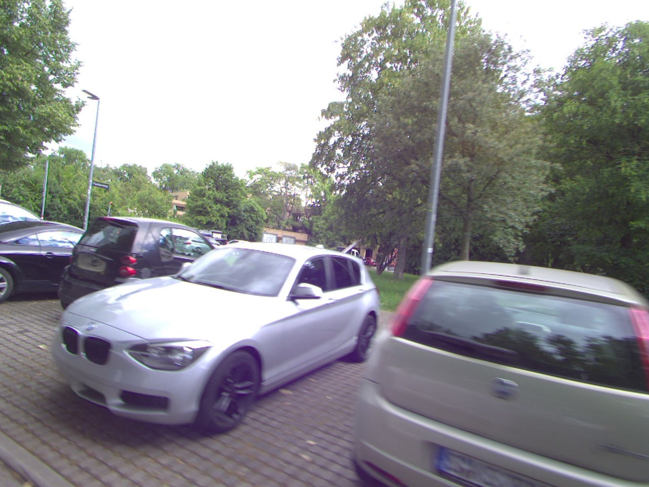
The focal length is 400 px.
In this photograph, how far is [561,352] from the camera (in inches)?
116

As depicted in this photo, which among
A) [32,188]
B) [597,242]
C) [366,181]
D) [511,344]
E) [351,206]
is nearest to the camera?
[511,344]

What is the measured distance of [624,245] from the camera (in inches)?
696

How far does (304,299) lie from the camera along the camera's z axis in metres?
3.68

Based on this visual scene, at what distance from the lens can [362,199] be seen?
24.1 m

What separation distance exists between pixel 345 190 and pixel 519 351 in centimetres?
2384

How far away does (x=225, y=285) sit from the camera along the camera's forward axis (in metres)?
4.16

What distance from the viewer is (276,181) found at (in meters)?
75.5

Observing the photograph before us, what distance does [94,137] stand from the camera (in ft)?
52.5

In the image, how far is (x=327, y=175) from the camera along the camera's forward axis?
24.7m

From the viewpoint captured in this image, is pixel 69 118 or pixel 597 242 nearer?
pixel 69 118

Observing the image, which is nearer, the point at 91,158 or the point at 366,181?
the point at 91,158

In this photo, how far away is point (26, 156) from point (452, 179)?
15.1 meters

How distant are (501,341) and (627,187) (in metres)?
15.3

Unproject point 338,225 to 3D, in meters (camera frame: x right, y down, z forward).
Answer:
(0.84, -1.08, 24.88)

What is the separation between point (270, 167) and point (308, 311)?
76.8 meters

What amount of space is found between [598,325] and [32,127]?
14543 mm

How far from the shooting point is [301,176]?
73281mm

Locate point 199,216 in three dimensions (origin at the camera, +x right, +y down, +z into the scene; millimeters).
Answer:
(-14165, -2907, 44621)

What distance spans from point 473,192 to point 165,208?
2215 inches

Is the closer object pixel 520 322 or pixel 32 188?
pixel 520 322

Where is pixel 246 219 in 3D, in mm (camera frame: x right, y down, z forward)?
(-9765, -2817, 48924)

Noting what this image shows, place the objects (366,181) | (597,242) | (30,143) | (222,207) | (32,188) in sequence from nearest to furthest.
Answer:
(30,143)
(597,242)
(366,181)
(32,188)
(222,207)
